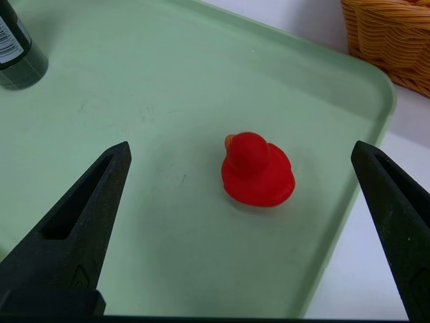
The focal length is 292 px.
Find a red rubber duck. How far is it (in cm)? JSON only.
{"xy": [257, 172], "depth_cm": 17.8}
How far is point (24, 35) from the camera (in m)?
0.233
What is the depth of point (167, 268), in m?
0.190
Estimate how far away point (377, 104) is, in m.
0.228
